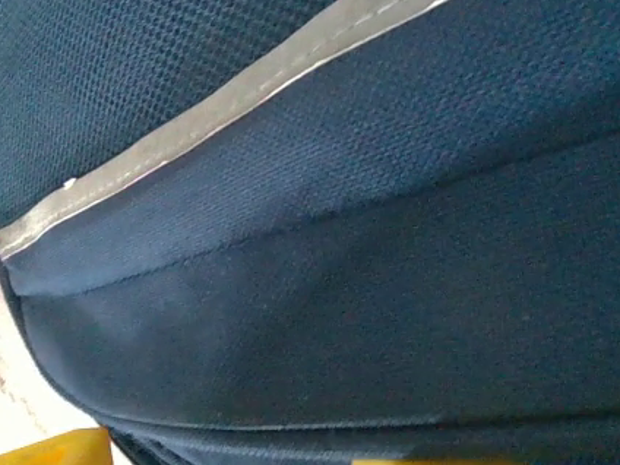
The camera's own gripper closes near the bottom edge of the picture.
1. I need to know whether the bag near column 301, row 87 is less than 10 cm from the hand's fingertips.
yes
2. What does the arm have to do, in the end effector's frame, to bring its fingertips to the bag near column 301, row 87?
1.2 cm right / 5.4 cm up / 2.8 cm forward
